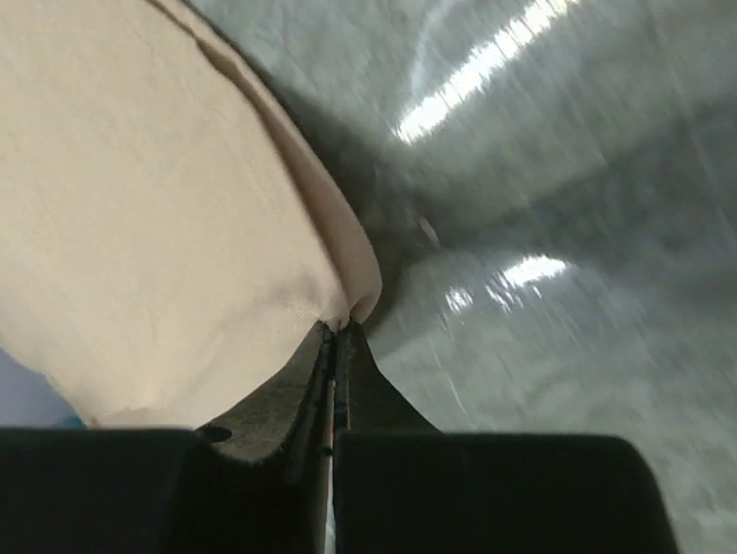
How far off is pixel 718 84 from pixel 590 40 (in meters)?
0.02

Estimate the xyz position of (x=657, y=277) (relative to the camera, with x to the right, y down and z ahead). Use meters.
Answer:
(0.063, 0.000, 0.118)

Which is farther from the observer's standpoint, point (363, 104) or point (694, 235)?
point (363, 104)

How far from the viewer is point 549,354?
149 mm

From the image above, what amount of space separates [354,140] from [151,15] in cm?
8.1

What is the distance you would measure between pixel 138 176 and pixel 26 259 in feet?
0.63

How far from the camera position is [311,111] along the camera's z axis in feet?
0.51

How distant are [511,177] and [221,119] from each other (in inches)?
3.89

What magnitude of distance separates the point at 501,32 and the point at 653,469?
12.0 cm

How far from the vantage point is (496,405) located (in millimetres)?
174

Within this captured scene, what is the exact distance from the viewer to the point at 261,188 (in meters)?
0.18

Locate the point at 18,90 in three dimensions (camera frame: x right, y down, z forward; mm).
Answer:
(-171, -91, 257)

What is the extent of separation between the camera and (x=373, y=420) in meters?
0.08

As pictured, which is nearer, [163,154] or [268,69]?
[268,69]

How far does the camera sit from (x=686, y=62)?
0.307 ft

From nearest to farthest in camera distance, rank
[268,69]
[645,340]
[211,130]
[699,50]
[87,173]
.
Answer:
[699,50] → [645,340] → [268,69] → [211,130] → [87,173]

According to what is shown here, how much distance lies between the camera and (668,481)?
147 mm

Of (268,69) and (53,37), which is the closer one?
(268,69)

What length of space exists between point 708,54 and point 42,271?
0.39 metres

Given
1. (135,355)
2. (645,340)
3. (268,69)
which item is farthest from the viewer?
(135,355)

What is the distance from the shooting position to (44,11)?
0.676 ft

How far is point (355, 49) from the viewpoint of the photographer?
0.13 m

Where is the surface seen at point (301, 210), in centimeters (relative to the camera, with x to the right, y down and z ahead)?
(-2.1, -2.1, 17.1)
